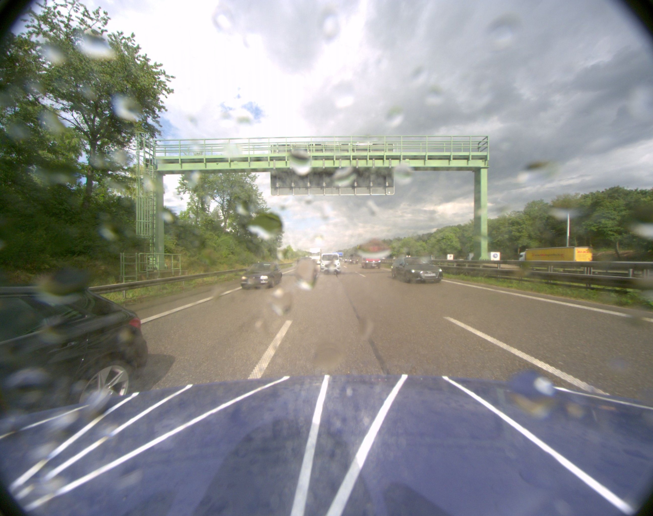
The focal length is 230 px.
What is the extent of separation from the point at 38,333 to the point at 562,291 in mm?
12476

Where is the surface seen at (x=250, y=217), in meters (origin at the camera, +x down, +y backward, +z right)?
(-6.85, -36.89, -12.43)

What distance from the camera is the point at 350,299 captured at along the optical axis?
8.92 m

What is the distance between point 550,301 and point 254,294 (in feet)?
38.3

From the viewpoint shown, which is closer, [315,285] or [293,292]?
[293,292]

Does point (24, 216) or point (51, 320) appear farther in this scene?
point (24, 216)

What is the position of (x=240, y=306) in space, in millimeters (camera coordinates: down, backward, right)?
(1661, -8371, -3198)

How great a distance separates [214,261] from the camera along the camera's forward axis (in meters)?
23.8

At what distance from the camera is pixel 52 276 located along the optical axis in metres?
10.3

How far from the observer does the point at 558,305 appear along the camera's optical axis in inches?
297

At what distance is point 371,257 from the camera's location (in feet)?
102

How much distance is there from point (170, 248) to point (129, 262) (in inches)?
161

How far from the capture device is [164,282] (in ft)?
37.9

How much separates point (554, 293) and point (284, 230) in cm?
5452

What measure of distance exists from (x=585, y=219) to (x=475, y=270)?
6781 centimetres

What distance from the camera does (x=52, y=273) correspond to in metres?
10.3

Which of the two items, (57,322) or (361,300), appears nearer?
(57,322)

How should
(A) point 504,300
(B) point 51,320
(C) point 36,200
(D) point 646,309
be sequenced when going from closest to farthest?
(B) point 51,320, (D) point 646,309, (A) point 504,300, (C) point 36,200

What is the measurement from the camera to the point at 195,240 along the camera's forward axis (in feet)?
75.9

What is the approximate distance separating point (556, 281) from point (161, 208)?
20187mm

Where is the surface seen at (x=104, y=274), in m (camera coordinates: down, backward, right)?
(0.75, -12.29, -11.99)

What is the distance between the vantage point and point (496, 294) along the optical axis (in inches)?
360

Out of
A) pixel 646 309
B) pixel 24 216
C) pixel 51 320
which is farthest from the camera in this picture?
pixel 24 216
